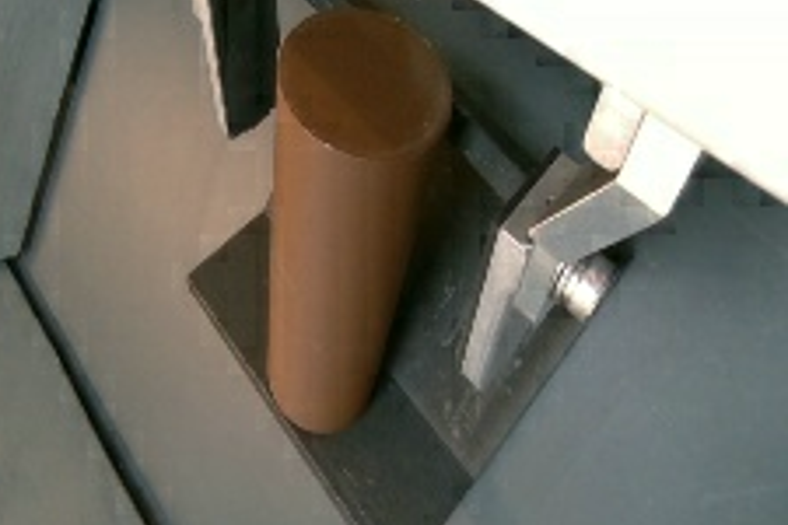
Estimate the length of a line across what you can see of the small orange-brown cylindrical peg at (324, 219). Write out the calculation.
Real span ≈ 3.5 cm
Edges: (275, 218), (415, 223)
Span in the image = √((415 − 275)² + (223 − 218)²) = 140 px
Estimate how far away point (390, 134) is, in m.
0.116
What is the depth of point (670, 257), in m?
0.163
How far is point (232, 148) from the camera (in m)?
0.250
